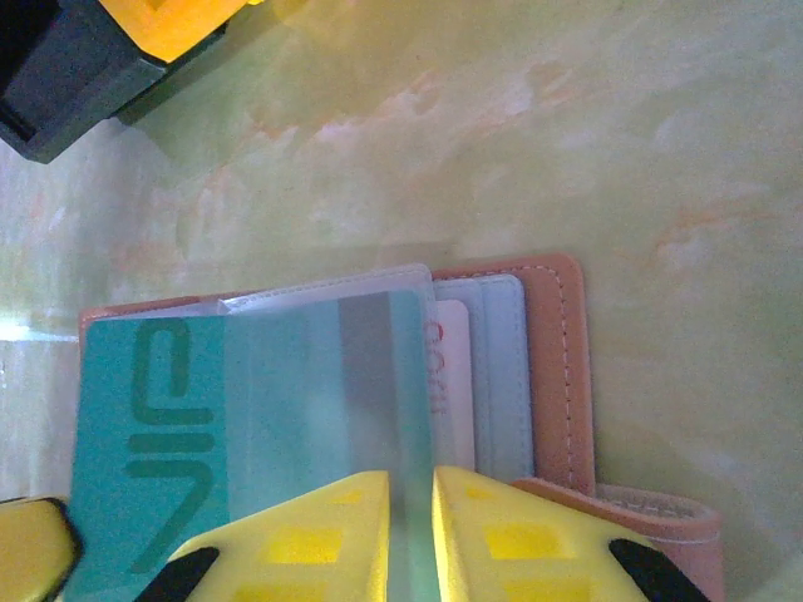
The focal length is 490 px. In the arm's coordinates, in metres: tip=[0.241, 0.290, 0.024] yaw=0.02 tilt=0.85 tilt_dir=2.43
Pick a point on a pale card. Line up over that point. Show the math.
Pale card: at (453, 376)
Where the gripper would land: (421, 490)
Error right in the image ~ 0.007 m
Error up in the image ~ 0.022 m
Image right, in the arm's axes = (cos(yaw), sin(yaw)) = (cos(0.02), sin(0.02)) = (1.000, 0.020)
Image up, in the arm's axes = (-sin(yaw), cos(yaw)) = (-0.020, 1.000)
Move = error right * image right + error up * image up = 0.007 * (1.000, 0.020) + 0.022 * (-0.020, 1.000) = (0.007, 0.022) m
Target = tip + move = (0.241, 0.290) + (0.007, 0.022) = (0.248, 0.312) m
Distance to move = sqrt(0.007**2 + 0.022**2) = 0.023 m
Lined up before moving (within 0.02 m)? 0.023 >= 0.02, so no
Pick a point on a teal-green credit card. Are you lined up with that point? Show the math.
Teal-green credit card: at (151, 427)
Where the gripper would land: (421, 490)
Error right in the image ~ -0.059 m
Error up in the image ~ 0.011 m
Image right, in the arm's axes = (cos(yaw), sin(yaw)) = (cos(0.02), sin(0.02)) = (1.000, 0.020)
Image up, in the arm's axes = (-sin(yaw), cos(yaw)) = (-0.020, 1.000)
Move = error right * image right + error up * image up = -0.059 * (1.000, 0.020) + 0.011 * (-0.020, 1.000) = (-0.059, 0.010) m
Target = tip + move = (0.241, 0.290) + (-0.059, 0.010) = (0.182, 0.300) m
Distance to move = sqrt((-0.059)**2 + 0.010**2) = 0.060 m
Lined up (within 0.02 m)? 0.060 >= 0.02, so no
